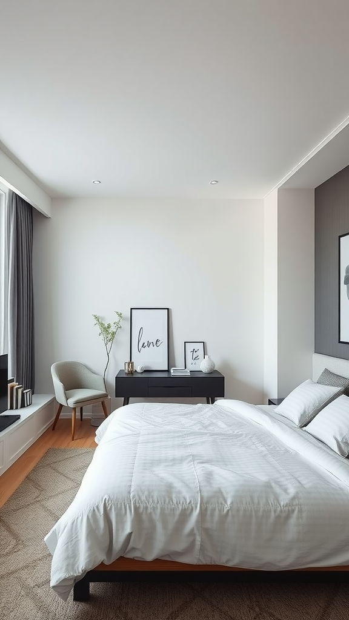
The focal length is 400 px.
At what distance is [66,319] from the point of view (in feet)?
16.3

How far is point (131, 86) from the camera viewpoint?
8.20ft

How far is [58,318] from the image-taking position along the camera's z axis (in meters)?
4.95

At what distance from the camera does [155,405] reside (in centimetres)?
346

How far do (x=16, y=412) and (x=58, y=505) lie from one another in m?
1.44

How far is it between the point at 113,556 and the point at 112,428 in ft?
3.60

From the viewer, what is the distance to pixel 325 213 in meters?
4.20

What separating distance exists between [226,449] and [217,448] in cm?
6

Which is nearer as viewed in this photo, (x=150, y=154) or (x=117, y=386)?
(x=150, y=154)

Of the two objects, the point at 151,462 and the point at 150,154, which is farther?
the point at 150,154

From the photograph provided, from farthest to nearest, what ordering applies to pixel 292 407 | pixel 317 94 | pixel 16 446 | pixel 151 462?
pixel 16 446, pixel 292 407, pixel 317 94, pixel 151 462

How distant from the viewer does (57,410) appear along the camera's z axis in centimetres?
471

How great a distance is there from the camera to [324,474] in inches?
82.2

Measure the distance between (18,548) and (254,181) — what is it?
3.83 m

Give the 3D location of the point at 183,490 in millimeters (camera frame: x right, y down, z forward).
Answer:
(44, 842, 1878)

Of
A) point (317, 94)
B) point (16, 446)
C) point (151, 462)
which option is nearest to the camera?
point (151, 462)

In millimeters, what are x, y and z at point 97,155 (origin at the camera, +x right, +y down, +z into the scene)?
(-697, -1392, 3629)

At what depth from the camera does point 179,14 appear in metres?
1.89

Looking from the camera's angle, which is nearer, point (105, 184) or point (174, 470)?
point (174, 470)

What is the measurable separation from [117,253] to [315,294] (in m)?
2.38

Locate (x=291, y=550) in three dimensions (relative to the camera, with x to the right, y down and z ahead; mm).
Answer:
(520, 1065, 1783)

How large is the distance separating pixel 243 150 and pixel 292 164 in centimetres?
62

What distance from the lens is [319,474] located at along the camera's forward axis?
2.07 m
